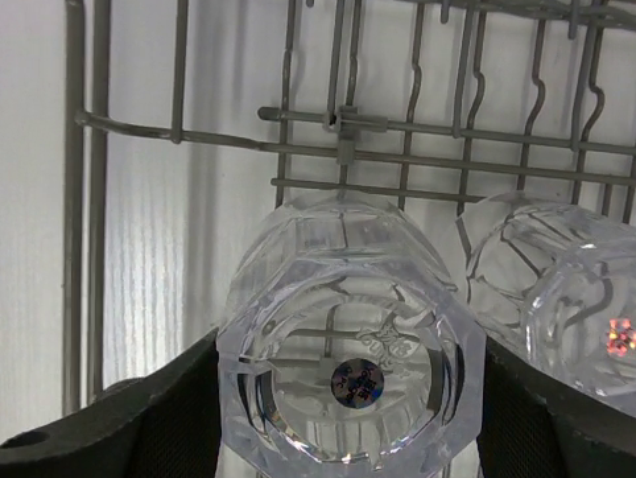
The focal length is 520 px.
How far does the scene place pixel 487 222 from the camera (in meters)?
0.248

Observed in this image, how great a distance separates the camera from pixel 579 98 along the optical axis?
9.48 inches

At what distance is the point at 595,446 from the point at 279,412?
2.91 inches

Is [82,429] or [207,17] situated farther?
[207,17]

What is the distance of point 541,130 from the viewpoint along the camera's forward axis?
24.5 centimetres

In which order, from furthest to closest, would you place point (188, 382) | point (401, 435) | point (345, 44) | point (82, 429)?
point (345, 44) → point (401, 435) → point (188, 382) → point (82, 429)

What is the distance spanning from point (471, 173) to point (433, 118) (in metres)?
0.032

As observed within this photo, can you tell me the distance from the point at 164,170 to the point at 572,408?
0.689ft

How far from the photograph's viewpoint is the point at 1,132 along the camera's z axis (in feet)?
0.803

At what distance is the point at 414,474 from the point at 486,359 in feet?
0.105

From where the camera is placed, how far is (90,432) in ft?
0.262

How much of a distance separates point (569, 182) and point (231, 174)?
0.164 metres

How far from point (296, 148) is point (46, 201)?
11.8cm

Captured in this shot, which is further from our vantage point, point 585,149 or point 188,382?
point 585,149

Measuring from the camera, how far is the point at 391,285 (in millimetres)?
119

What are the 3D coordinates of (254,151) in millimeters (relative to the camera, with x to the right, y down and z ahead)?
(-29, -41, 246)

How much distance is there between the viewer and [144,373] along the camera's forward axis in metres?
0.257

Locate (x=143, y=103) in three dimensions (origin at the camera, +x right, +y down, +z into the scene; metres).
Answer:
(-0.079, -0.061, 0.244)

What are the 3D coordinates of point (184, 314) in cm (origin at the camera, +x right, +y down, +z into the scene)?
(-6.5, 3.7, 25.4)

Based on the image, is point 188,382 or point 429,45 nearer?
point 188,382

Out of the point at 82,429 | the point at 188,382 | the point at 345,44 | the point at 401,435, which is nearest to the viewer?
the point at 82,429

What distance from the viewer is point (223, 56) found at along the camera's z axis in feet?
0.795

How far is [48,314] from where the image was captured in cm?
25.3
